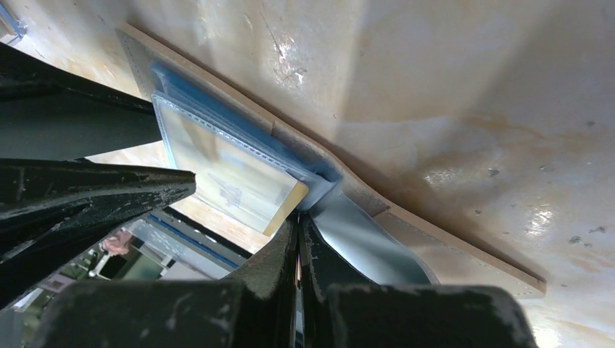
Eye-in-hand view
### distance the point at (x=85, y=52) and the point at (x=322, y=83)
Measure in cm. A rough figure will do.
11cm

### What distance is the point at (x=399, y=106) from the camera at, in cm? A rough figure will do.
7cm

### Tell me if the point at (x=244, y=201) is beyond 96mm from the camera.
yes

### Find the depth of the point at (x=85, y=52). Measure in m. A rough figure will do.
0.13m

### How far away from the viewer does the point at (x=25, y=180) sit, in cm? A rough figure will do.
7cm

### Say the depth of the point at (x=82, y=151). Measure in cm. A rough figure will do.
12cm

